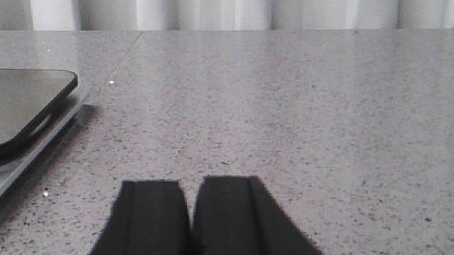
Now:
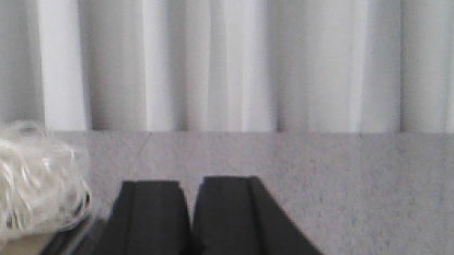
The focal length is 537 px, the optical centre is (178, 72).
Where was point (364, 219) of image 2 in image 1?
[357, 103]
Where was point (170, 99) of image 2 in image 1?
out of view
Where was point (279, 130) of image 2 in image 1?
[273, 28]
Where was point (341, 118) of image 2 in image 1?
[337, 16]
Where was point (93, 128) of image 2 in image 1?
[82, 27]
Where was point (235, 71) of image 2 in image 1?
out of view
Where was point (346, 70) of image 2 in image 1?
out of view
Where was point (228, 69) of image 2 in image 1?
out of view
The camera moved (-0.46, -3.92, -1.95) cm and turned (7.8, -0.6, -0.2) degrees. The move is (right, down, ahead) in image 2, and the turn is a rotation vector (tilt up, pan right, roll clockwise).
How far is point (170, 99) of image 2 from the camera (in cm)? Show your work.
In image 1: out of view, so can't triangulate
Depth by eye ≈ 78.0 cm
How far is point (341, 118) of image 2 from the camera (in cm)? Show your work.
In image 1: (337, 16)
Lens distortion: small
With the camera's turn undone = (337, 16) rotated by (-7.8, 0.6, 0.2) degrees = (342, 90)
Disparity in y = 90 − 118 = -28 px
Pixels from centre = 90 − 72 = 18 px
Depth = (focal length × move down − pixels from centre × move ahead) ÷ disparity = (537 × (-3.92) − 18 × (-1.95)) ÷ (-28) = (-2105.04 − (-35.1)) ÷ (-28) = -2069.94 ÷ (-28) = 73.9 cm
